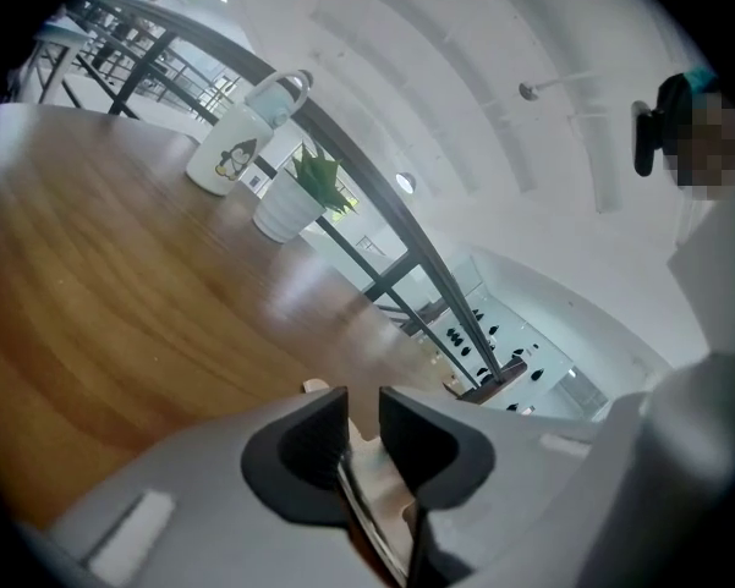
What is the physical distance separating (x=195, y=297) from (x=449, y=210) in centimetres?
472.2

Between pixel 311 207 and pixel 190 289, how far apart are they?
0.697 feet

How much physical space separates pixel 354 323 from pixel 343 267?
170.5cm

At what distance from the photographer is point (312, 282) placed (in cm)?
29.7

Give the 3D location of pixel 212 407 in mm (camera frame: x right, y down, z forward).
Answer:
(-82, 61, 71)

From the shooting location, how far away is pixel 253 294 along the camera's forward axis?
6.40 inches

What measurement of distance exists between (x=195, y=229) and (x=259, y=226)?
0.132 meters

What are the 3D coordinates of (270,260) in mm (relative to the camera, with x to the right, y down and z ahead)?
(-131, -46, 233)

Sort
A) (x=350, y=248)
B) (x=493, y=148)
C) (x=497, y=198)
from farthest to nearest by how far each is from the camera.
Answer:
1. (x=497, y=198)
2. (x=493, y=148)
3. (x=350, y=248)

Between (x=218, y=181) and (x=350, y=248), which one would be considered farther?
(x=350, y=248)

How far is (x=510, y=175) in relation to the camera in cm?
250.0

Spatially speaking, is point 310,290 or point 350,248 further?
point 350,248

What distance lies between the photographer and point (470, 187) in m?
3.563

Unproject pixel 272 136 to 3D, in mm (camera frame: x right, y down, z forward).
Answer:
(-139, -235, 207)

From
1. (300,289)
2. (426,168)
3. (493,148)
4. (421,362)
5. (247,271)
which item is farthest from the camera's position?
(426,168)

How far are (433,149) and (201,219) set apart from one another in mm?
4896

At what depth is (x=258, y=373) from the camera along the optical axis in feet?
0.367

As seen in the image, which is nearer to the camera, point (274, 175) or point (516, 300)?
point (274, 175)

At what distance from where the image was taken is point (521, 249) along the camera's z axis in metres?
2.079

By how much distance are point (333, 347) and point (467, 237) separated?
3.506 meters

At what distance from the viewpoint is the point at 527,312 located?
2.983 metres

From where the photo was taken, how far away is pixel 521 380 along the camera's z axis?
254.7cm

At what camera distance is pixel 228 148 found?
17.3 centimetres
